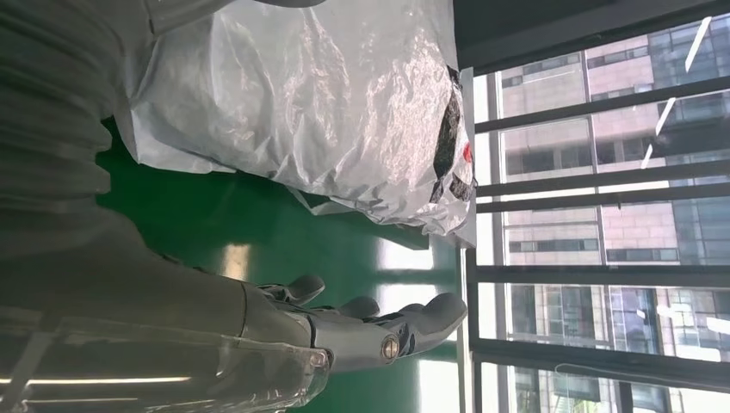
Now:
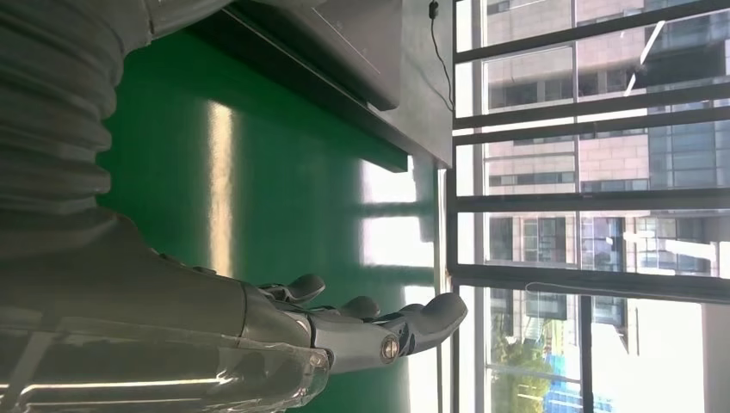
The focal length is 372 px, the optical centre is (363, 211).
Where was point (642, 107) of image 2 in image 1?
[664, 180]
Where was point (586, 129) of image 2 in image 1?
[609, 200]
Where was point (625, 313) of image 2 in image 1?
[667, 397]
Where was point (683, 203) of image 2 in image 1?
[721, 277]
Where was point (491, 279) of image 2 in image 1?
[516, 356]
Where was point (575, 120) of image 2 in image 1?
[596, 190]
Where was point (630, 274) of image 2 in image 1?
[670, 358]
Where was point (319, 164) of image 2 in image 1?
[336, 249]
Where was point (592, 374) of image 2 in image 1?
out of view
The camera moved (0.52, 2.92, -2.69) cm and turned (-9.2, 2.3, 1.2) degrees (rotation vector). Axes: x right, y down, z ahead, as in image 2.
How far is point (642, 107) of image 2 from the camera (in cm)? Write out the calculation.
Match in image 1: (664, 180)
Lens distortion: small
With the camera's turn undone = (664, 180) rotated by (9.2, -2.3, -1.2) degrees = (647, 114)
Disparity in y = 114 - 107 = 7 px, too small to triangulate
Depth ≈ 205.2 cm
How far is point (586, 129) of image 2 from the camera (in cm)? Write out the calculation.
Match in image 1: (609, 200)
Lens distortion: small
With the camera's turn undone = (609, 200) rotated by (9.2, -2.3, -1.2) degrees = (591, 135)
Disparity in y = 135 - 129 = 6 px, too small to triangulate
Depth ≈ 216.7 cm
